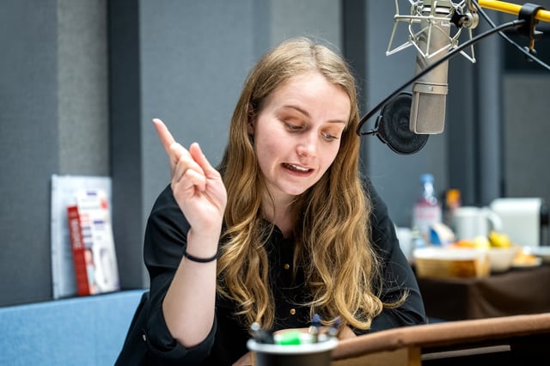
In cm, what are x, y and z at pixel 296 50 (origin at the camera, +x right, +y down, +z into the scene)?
(5, -28, 145)

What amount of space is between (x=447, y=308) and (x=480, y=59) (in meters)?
2.51

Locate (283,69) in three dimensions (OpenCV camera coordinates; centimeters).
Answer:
(2, -23, 140)

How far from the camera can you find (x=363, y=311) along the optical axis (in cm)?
143

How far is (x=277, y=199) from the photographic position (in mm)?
1477

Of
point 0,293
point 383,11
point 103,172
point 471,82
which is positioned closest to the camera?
point 0,293

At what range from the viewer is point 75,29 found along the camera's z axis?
82.1 inches

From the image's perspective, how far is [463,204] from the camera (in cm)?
465

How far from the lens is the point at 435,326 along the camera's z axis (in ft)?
2.69

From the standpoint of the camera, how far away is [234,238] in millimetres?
1377

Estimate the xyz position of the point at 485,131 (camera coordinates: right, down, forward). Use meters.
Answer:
(1.39, -0.34, 4.63)

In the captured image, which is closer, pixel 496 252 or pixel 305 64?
pixel 305 64

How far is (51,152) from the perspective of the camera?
1940mm

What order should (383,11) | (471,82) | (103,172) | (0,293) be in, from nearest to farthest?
1. (0,293)
2. (103,172)
3. (383,11)
4. (471,82)

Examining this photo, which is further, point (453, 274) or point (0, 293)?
point (453, 274)

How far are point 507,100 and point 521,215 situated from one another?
2.31 meters

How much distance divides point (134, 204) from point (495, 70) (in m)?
3.29

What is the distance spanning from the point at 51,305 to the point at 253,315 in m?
0.51

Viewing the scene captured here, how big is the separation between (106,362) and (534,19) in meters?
1.20

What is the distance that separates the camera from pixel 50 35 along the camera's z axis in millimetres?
1950

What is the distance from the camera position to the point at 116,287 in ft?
6.98

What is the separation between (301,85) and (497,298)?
5.47ft

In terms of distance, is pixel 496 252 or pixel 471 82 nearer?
pixel 496 252
